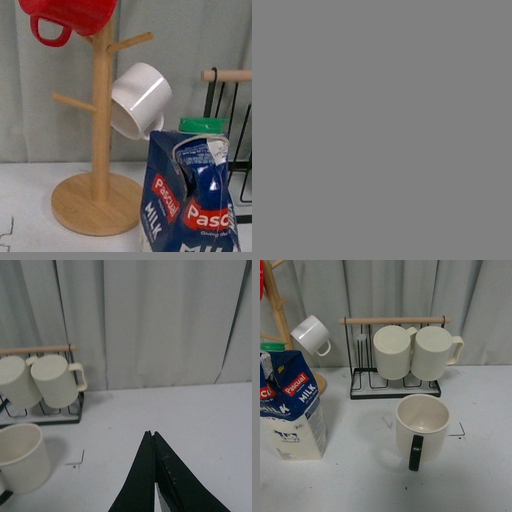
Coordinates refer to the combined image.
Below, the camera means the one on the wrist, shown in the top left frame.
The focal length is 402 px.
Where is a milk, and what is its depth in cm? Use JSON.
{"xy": [190, 246], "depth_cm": 27.1}
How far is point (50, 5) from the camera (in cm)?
33.9
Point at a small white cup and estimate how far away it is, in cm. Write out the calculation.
Position in the image: (139, 99)
Opposite edges: (128, 138), (149, 65)
Size in pixels = sqrt((149 - 128)^2 + (138 - 65)^2) = 76 px
Actual size ≈ 9.1 cm
Depth = focal length * actual size / size in pixels = 402 * 9.1 / 76 = 48.1 cm
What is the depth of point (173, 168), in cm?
27.4
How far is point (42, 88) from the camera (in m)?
0.521
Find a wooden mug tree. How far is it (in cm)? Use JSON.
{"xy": [99, 125], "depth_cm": 45.1}
